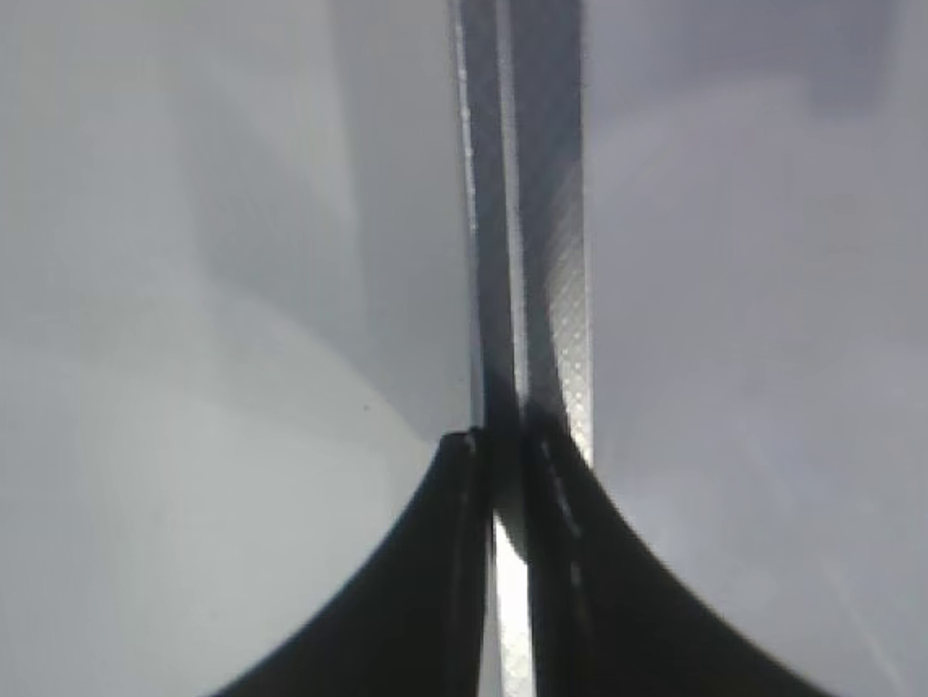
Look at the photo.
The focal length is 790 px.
Tell me how far into the scene the frame rail at [532, 243] sits, measured from the camera. (in cm) Reply in plain English. Answer: Close to 10.4 cm.
What would it take, sideways and vertically, for the arm to point at the frame rail at [532, 243]? (in cm) Reply in plain English. Answer: You'd go 0.2 cm right and 4.3 cm up.
